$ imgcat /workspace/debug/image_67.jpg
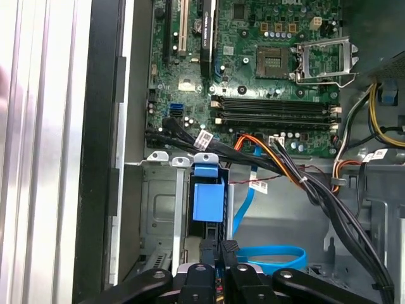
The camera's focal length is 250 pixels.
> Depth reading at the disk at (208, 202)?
17.6 cm
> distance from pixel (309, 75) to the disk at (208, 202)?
23.0 cm
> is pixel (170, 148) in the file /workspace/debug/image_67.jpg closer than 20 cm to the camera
no
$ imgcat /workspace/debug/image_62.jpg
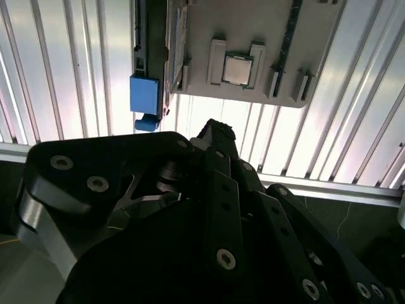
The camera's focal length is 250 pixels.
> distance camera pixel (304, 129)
36.8 cm
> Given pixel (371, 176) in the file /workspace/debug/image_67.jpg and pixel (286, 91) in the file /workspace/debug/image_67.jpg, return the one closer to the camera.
pixel (371, 176) in the file /workspace/debug/image_67.jpg
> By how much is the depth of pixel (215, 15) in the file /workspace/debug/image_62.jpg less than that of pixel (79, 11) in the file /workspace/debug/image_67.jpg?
6.1 cm
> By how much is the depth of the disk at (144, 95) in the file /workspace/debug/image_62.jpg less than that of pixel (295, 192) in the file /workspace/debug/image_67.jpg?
15.0 cm
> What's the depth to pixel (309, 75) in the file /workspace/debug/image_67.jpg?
31.3 cm
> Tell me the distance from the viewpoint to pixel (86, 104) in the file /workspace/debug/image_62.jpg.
36.5 cm
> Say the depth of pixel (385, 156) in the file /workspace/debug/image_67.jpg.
23.8 cm
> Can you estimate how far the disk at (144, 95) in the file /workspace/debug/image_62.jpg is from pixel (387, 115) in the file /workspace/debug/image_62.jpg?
34.5 cm
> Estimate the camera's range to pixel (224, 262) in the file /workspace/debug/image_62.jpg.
6.3 cm
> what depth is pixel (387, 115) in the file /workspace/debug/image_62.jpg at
34.9 cm
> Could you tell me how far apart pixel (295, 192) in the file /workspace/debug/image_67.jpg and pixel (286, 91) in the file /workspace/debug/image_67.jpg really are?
13.3 cm
